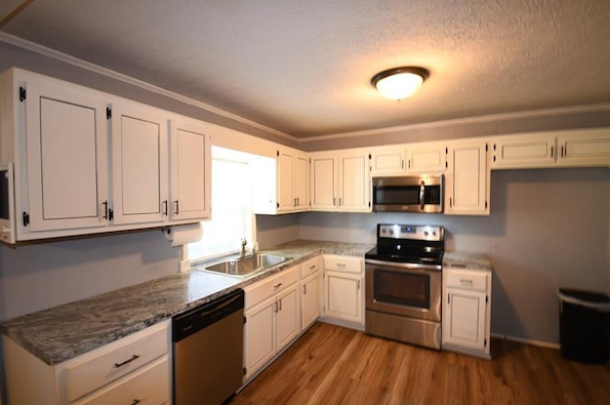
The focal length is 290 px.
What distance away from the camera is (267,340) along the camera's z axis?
255 centimetres

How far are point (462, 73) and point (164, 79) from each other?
2.22 metres

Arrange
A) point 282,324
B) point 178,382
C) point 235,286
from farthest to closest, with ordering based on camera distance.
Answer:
point 282,324, point 235,286, point 178,382

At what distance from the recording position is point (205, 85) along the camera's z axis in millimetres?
2296

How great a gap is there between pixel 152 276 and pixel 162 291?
1.01 feet

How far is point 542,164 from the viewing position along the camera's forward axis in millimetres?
2820

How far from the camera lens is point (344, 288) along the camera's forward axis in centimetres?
341

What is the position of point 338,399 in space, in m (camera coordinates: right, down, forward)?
(0.27, 1.55, 2.25)

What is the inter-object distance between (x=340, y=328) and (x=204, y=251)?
1881mm

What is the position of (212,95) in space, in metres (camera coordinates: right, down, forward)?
(-0.81, -0.93, 2.52)

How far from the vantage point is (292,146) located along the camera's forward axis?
13.9 feet

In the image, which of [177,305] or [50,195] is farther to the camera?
[177,305]

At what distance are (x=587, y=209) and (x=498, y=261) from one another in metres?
0.94

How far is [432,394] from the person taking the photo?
2.31m

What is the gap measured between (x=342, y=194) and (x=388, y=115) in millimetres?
1075

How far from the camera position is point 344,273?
340cm

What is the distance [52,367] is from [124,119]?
1330 mm

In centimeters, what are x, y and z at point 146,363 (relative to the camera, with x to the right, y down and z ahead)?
(-89, 90, 157)

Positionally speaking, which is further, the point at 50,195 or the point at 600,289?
the point at 600,289

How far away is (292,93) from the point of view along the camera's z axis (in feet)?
8.18

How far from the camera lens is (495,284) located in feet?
10.7

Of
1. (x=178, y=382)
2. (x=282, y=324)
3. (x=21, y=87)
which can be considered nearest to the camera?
(x=21, y=87)

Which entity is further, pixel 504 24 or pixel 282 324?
pixel 282 324
